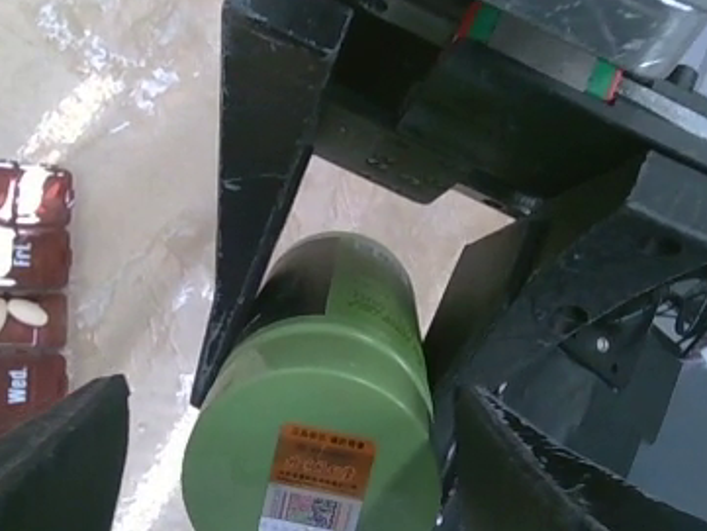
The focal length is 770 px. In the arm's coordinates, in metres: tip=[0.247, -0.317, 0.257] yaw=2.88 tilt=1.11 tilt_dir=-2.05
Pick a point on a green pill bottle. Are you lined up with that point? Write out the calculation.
Green pill bottle: at (310, 471)
Going straight down, the gripper lands at: (287, 392)
Offset right in the picture ≈ 0.003 m
Offset up in the picture ≈ -0.015 m
Picture right, in the arm's axes = (cos(yaw), sin(yaw)) = (cos(2.88), sin(2.88)) = (-0.966, 0.259)
Picture up, in the arm's axes = (-sin(yaw), cos(yaw)) = (-0.259, -0.966)
Move = offset right · picture right + offset up · picture up = 0.003 · (-0.966, 0.259) + (-0.015) · (-0.259, -0.966) = (0.001, 0.015) m
Goal = tip + move = (0.247, -0.317) + (0.001, 0.015) = (0.248, -0.302) m
Distance to move = √(0.001² + 0.015²) = 0.015 m
Lined up (within 0.02 m)? 0.015 < 0.02, so yes
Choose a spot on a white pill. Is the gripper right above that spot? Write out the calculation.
White pill: at (24, 310)
Going straight down, the gripper lands at: (287, 392)
Offset right in the picture ≈ -0.039 m
Offset up in the picture ≈ 0.046 m
Picture right, in the arm's axes = (cos(yaw), sin(yaw)) = (cos(2.88), sin(2.88)) = (-0.966, 0.259)
Picture up, in the arm's axes = (-sin(yaw), cos(yaw)) = (-0.259, -0.966)
Move = offset right · picture right + offset up · picture up = -0.039 · (-0.966, 0.259) + 0.046 · (-0.259, -0.966) = (0.026, -0.055) m
Goal = tip + move = (0.247, -0.317) + (0.026, -0.055) = (0.273, -0.372) m
Distance to move = √(0.026² + (-0.055)²) = 0.061 m
Lined up (within 0.02 m)? 0.061 ≥ 0.02, so no
